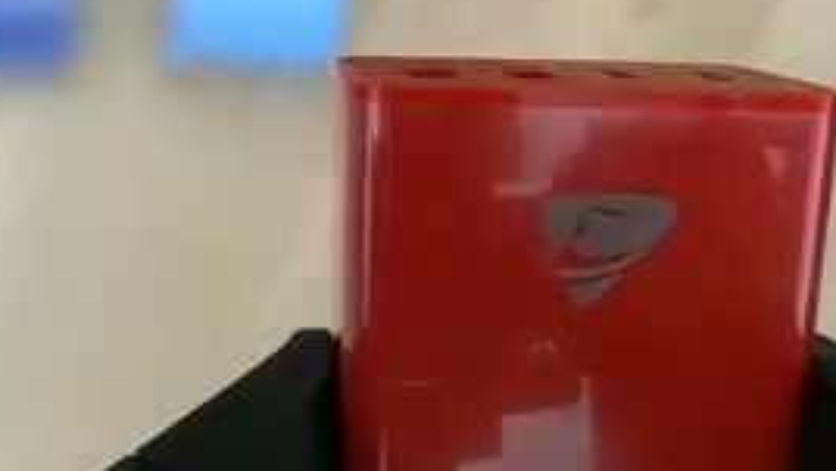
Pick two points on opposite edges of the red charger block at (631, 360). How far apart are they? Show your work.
True span: about 4.3 cm
Edges: (345, 359), (807, 362)
Span in the image = sqrt((807 - 345)^2 + (362 - 359)^2) = 462 px
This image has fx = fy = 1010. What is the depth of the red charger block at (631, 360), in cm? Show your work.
Distance = focal length * true span / span in the image = 1010 * 4.3 / 462 = 9.4 cm
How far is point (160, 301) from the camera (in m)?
0.29
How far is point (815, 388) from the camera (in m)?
0.09
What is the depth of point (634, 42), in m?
0.35
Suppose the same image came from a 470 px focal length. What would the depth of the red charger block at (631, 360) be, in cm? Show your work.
Distance = focal length * true span / span in the image = 470 * 4.3 / 462 = 4.4 cm
